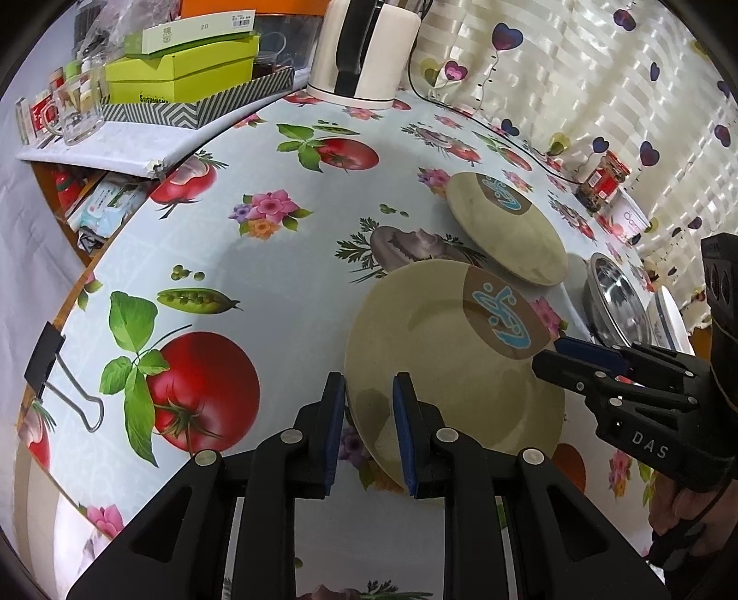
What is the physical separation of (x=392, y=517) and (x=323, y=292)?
135 millimetres

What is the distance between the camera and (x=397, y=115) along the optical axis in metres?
0.36

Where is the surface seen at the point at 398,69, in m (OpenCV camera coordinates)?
(0.047, -0.358, 0.310)

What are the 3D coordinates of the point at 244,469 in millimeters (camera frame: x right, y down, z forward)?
(-35, 45, 66)

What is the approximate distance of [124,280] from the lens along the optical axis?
5.45 inches

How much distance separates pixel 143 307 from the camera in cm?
13.6

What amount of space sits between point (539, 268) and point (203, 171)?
1.049 ft

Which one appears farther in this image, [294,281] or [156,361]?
[294,281]

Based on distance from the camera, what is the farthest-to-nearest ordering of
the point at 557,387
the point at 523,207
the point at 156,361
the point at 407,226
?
the point at 523,207 > the point at 407,226 > the point at 557,387 > the point at 156,361

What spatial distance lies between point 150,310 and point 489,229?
27.7 centimetres

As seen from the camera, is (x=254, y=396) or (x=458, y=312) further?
(x=458, y=312)

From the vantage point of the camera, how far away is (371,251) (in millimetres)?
197

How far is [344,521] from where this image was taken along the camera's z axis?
0.361 feet

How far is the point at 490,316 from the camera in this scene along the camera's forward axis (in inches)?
6.73

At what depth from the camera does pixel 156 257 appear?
15.3cm

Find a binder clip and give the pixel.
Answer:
[51, 369]

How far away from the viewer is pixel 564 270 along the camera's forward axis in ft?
0.75

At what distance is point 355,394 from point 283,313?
0.07 m
